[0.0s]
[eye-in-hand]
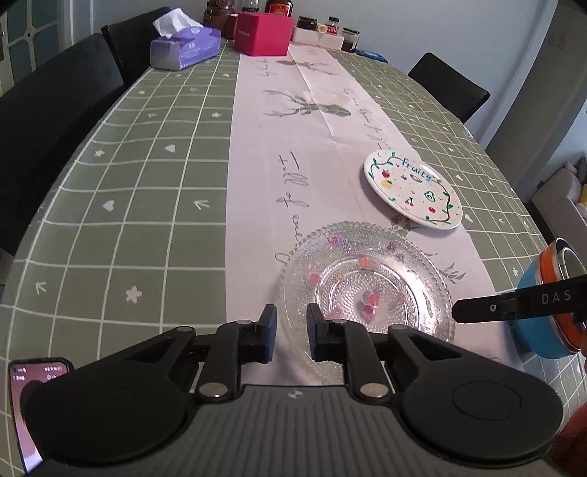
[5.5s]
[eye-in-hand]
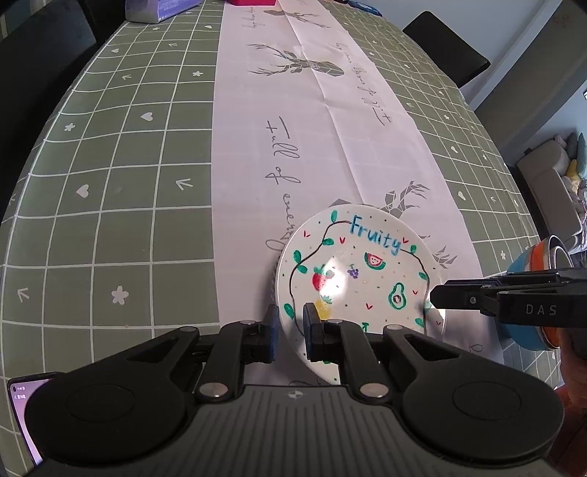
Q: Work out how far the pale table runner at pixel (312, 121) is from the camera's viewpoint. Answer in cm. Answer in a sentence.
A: The picture puts the pale table runner at pixel (312, 121) at a depth of 30.3 cm.
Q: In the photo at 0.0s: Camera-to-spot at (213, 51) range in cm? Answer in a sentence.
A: The range from the camera to the spot at (213, 51) is 52.7 cm.
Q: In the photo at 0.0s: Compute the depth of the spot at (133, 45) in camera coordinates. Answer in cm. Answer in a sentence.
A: Along the camera's viewing axis, the spot at (133, 45) is 42.7 cm out.
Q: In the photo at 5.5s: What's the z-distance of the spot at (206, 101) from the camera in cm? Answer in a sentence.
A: From where the picture was taken, the spot at (206, 101) is about 27.4 cm away.
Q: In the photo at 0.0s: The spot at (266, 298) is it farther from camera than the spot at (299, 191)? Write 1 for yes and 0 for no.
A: 0
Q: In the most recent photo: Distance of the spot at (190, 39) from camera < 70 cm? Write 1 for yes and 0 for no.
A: 1
